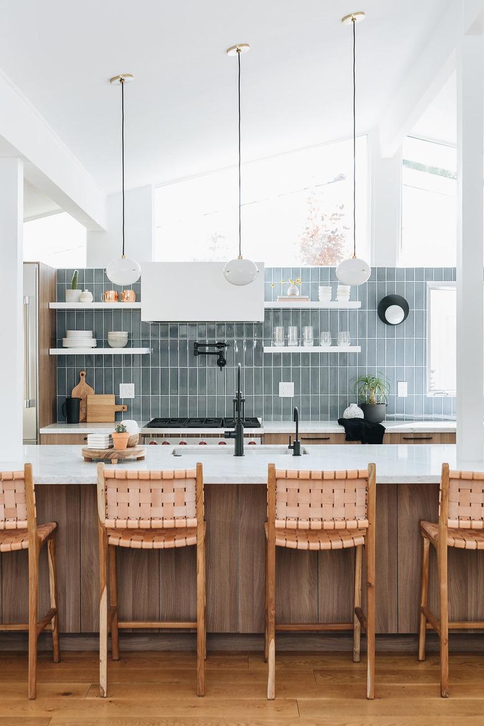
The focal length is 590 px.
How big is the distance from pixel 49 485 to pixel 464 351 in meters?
2.20

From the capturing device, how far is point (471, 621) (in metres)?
2.81

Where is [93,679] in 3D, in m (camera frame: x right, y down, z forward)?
(-0.66, 1.40, 2.61)

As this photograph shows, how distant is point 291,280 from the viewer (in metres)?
5.30

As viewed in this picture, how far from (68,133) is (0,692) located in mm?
3230

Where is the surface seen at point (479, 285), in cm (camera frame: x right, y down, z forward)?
(124, -40, 307)

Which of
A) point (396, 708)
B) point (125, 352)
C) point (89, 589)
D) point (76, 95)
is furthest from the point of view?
point (125, 352)

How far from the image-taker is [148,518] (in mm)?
2430

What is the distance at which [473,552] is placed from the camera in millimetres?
2822

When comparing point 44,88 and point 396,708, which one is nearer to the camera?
point 396,708

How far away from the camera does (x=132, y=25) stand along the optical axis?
111 inches

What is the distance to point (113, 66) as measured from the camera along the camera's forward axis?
3178mm

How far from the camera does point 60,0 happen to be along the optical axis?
254 centimetres

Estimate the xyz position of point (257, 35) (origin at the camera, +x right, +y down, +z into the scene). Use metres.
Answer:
(0.08, -1.76, 3.17)

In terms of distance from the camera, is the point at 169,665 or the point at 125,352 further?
the point at 125,352

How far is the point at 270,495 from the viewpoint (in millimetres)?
2414

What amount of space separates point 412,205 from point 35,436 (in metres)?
3.92

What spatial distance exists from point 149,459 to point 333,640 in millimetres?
1279

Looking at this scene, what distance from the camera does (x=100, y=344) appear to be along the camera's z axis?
18.0 feet

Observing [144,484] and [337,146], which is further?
[337,146]

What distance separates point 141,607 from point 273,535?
84cm

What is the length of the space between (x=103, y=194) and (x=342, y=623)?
4.19 m

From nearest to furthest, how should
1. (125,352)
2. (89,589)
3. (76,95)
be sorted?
(89,589) → (76,95) → (125,352)
